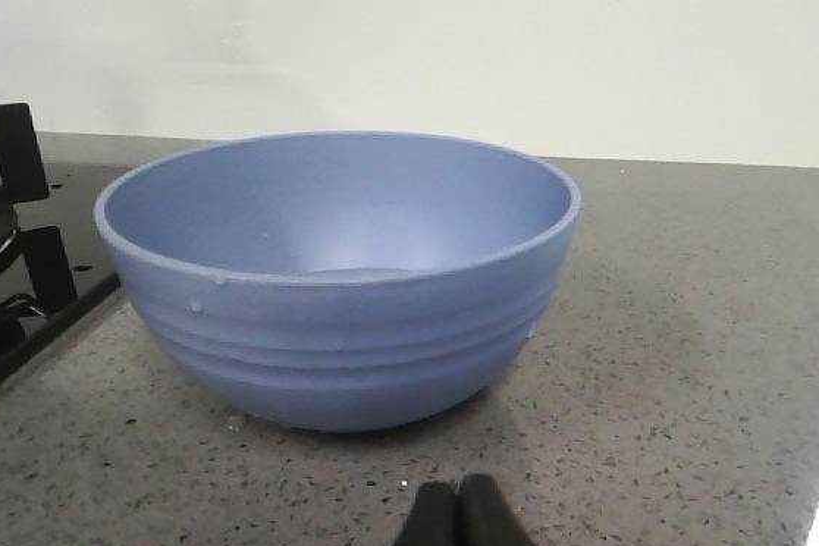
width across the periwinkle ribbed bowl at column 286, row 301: 12.2 centimetres
